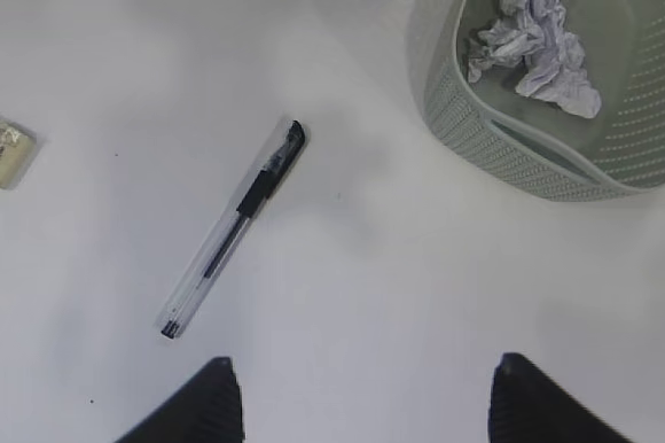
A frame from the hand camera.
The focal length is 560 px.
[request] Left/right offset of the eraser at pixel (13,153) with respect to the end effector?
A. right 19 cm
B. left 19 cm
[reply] B
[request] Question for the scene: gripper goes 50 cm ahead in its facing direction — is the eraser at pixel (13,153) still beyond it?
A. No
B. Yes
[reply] A
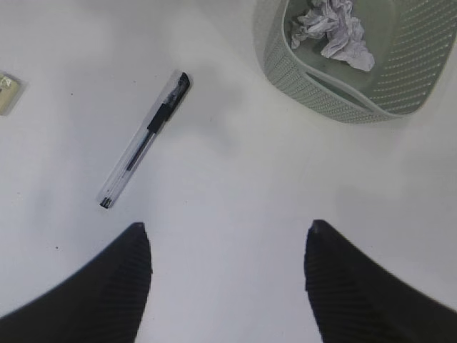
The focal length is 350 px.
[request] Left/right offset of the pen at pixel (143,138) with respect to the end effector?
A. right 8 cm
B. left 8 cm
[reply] B
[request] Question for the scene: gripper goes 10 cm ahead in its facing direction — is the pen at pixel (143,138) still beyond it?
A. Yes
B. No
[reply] A
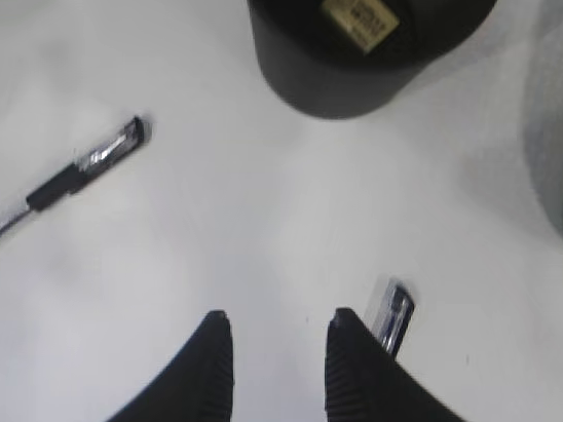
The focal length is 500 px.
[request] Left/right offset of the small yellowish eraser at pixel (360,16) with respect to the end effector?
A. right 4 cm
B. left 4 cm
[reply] A
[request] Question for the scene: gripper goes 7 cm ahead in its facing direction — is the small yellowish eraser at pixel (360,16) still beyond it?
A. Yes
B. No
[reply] A
